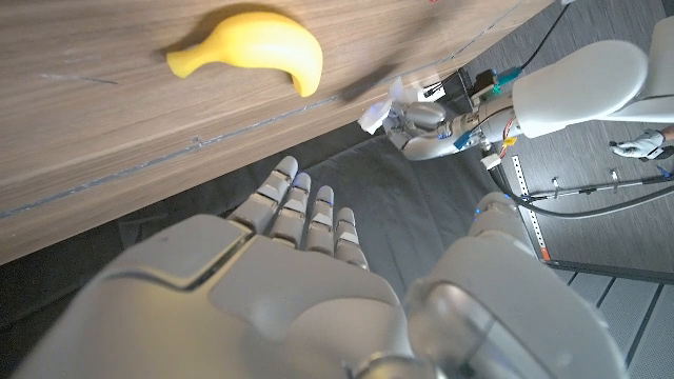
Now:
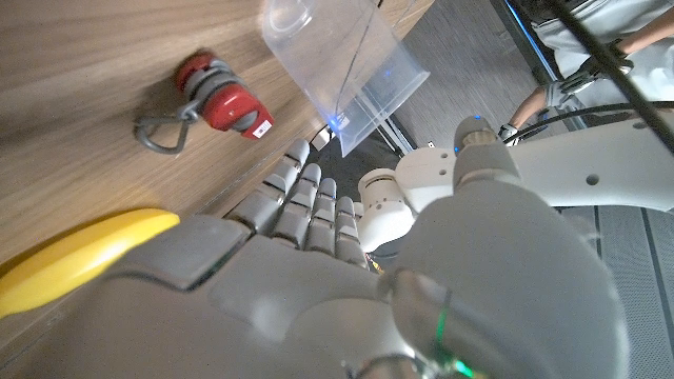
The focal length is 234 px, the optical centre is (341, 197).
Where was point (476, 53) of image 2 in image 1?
hidden
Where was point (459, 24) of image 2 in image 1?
[606, 24]
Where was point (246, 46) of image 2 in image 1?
out of view
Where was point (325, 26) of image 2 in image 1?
out of view
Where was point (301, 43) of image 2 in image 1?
out of view
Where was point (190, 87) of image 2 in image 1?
out of view
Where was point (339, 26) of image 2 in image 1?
out of view
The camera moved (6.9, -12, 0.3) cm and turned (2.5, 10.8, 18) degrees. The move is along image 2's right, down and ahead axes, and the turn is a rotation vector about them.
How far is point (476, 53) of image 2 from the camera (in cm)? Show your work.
Same point in image 1: hidden, so can't triangulate
Estimated depth ≈ 153.5 cm
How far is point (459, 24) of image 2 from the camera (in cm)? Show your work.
Same point in image 1: (606, 24)
Lens distortion: small, but non-square pixels can throw off triangulation
Estimated depth ≈ 148.8 cm
